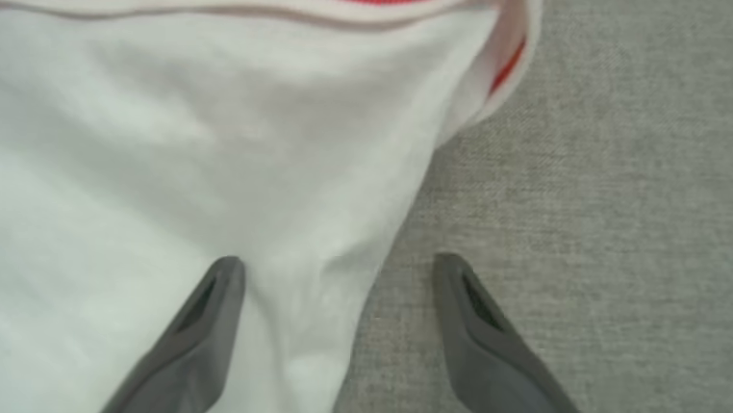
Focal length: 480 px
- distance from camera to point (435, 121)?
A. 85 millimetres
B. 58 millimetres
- A
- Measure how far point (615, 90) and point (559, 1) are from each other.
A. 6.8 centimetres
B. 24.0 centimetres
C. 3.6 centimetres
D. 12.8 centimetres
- C
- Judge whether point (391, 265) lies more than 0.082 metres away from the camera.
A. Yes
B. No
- A
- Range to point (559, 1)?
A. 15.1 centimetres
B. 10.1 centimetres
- A
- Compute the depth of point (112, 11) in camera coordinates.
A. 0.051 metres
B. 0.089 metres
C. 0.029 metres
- B
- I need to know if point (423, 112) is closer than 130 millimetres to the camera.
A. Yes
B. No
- A
